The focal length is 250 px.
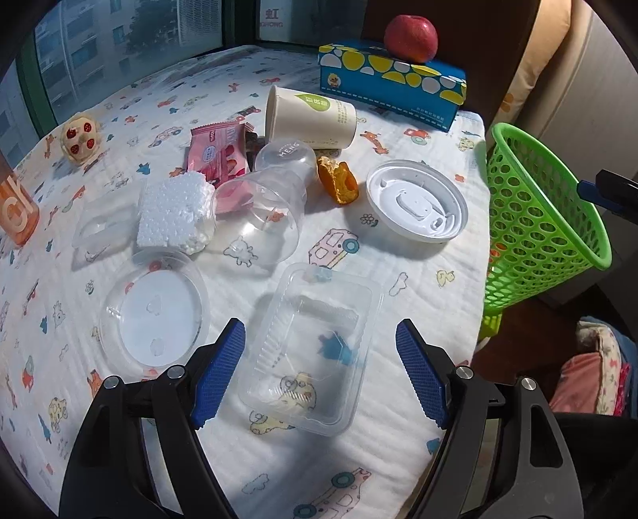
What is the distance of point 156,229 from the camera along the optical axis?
0.154m

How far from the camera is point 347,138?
224 millimetres

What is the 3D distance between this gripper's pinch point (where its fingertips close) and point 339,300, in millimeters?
35

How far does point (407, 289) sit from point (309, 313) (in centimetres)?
7.1

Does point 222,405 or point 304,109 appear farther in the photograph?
point 304,109

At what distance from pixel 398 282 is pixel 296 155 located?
13.1 cm

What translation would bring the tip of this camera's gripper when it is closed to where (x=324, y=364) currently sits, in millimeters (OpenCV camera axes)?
(2, 30, 9)

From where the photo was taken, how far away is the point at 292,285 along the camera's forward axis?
0.547 feet

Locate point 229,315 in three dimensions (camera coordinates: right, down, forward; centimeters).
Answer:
(-6.1, 3.8, 15.2)

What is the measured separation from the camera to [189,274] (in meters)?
0.164

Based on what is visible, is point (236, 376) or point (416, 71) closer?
point (236, 376)

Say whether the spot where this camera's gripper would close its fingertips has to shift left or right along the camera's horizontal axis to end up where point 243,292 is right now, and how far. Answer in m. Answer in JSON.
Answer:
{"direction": "left", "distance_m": 0.053}

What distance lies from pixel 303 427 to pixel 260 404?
0.029 meters

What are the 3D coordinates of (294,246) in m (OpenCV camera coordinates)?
(-0.020, -0.009, 0.184)

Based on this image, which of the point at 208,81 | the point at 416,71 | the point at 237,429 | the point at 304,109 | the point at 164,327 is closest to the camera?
the point at 237,429

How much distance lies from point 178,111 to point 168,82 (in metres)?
0.232

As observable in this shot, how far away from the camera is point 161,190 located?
6.42 inches

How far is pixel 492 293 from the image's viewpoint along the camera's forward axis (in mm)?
322

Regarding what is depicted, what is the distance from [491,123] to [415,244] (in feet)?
1.391

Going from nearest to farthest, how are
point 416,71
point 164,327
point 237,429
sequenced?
point 237,429 < point 164,327 < point 416,71

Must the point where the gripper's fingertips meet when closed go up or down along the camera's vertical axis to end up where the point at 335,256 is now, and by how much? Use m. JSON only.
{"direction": "up", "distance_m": 0.036}

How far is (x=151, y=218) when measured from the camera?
0.156m

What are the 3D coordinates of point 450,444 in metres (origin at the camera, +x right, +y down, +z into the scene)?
(0.033, 0.048, 0.043)

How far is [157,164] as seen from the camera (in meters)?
0.227

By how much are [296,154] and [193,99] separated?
30.4cm

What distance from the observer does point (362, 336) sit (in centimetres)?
14.9

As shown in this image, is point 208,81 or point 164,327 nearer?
point 164,327
